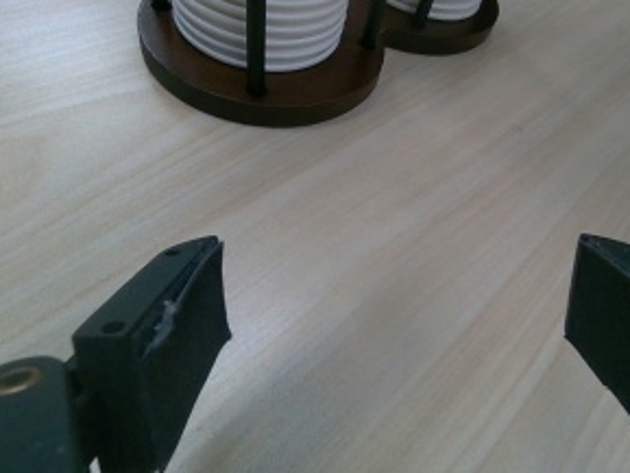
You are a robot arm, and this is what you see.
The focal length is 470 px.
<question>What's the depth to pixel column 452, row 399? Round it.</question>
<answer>It's roughly 0.14 m from the lens.</answer>
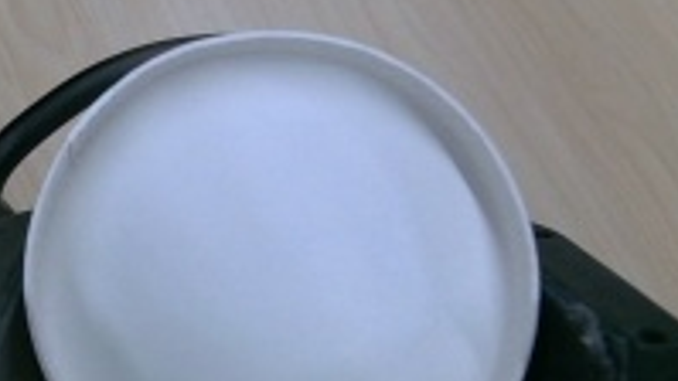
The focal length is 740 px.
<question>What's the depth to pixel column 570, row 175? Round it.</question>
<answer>It's roughly 0.28 m from the lens.</answer>
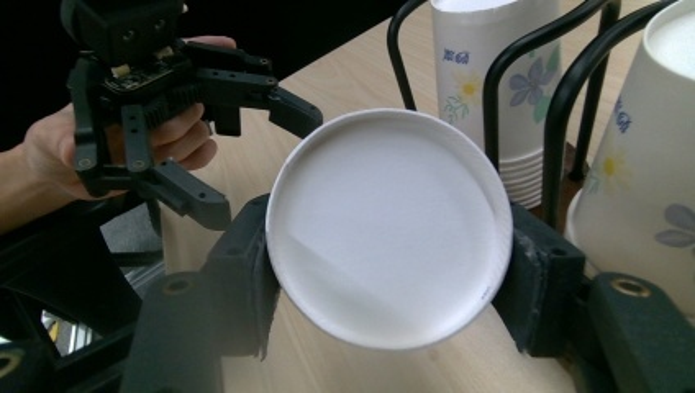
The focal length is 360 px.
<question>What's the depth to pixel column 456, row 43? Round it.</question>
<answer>It's roughly 0.16 m from the lens.</answer>
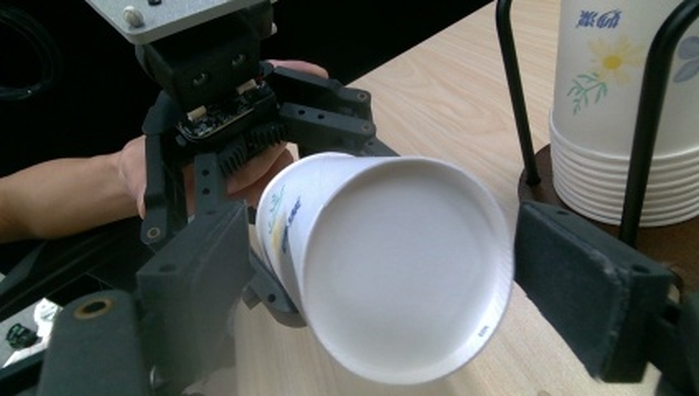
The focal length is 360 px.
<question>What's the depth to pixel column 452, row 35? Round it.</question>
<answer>It's roughly 0.45 m from the lens.</answer>
